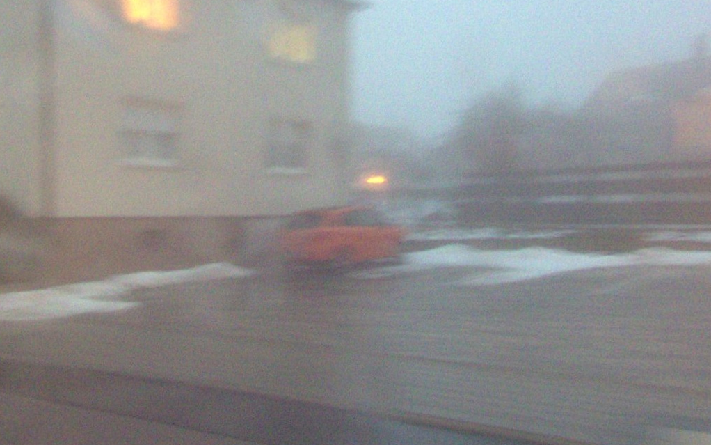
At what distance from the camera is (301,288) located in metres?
14.4

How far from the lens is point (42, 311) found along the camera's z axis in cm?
1027

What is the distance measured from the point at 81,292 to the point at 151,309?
1.69 m

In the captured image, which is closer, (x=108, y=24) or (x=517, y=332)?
(x=108, y=24)

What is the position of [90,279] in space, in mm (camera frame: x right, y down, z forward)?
(-5235, 1100, 13102)

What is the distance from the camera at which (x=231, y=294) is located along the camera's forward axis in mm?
11998

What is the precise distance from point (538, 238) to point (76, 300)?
41.9 feet

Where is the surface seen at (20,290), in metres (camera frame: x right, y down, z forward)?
(-6.12, 1.20, 11.91)

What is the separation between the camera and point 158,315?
10.1m

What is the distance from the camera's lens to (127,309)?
1054 cm

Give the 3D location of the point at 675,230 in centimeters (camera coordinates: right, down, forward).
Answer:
(781, 17, 1880)

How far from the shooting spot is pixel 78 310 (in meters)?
10.2

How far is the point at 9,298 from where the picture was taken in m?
10.7

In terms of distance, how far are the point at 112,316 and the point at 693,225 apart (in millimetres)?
14730

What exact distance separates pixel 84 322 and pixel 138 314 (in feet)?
2.64

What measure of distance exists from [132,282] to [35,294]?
5.78 feet

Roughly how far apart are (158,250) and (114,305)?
12.8 ft

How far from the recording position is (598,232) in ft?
56.7

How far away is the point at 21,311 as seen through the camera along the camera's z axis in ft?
32.8
